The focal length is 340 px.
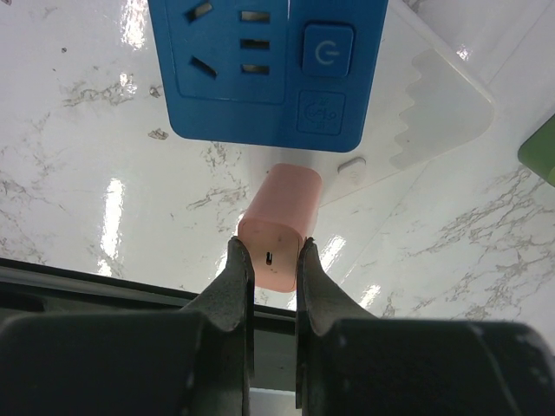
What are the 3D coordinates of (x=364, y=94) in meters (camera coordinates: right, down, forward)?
(0.023, -0.032, 0.093)

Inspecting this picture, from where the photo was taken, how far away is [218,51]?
3.52 inches

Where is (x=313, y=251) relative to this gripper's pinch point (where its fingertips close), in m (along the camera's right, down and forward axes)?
(0.013, -0.003, -0.020)

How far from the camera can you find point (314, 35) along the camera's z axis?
0.083m

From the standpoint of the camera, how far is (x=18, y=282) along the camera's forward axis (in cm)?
26.7

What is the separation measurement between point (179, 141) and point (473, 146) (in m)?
0.185

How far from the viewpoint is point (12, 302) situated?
0.273 meters

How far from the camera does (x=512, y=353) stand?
0.104 ft

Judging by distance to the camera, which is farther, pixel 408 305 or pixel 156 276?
pixel 408 305

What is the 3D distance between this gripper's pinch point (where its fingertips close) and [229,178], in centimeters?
8.7

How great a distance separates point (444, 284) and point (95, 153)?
301mm

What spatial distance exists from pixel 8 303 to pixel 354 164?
11.57 inches

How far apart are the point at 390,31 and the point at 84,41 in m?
0.143

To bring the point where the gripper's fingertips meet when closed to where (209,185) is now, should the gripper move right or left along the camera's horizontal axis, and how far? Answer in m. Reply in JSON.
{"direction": "left", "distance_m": 0.046}

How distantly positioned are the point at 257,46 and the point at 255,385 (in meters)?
0.092

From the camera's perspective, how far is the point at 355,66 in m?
0.089

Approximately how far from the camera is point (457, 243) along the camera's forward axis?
0.276 m

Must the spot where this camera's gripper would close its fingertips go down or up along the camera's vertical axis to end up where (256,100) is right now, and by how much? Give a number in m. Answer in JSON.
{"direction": "up", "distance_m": 0.049}

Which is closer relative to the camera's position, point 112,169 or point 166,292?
point 112,169

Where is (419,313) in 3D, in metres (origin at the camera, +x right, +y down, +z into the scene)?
(0.137, 0.104, 0.338)

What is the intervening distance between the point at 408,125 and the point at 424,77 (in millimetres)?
22

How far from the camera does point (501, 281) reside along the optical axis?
1.034ft

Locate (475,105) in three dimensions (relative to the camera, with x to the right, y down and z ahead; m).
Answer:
(0.085, -0.046, 0.148)

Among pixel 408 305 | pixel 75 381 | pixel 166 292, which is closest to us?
pixel 75 381

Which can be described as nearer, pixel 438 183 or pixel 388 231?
pixel 438 183

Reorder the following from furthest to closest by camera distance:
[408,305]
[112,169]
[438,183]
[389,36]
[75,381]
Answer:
[408,305]
[438,183]
[112,169]
[389,36]
[75,381]

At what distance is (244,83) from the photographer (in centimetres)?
9.4
